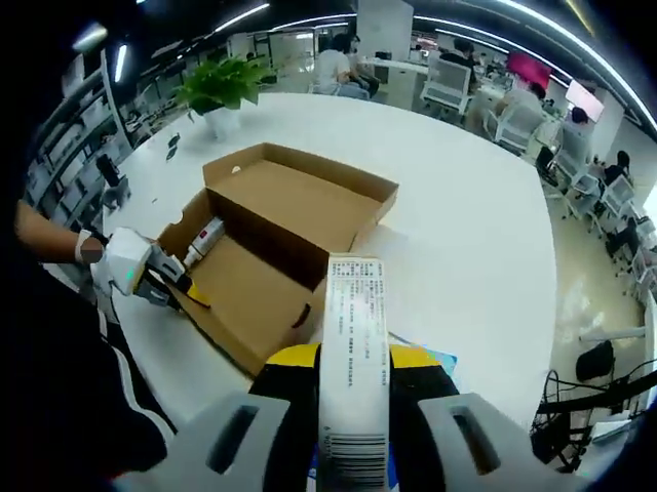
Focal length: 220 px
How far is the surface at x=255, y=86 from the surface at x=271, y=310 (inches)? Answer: 30.0
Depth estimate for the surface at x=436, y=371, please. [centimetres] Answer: 7.4
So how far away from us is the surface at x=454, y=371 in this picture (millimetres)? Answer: 239
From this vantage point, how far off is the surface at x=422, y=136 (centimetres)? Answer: 60.5
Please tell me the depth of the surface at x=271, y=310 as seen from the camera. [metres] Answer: 0.296
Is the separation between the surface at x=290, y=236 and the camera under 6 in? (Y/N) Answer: N.
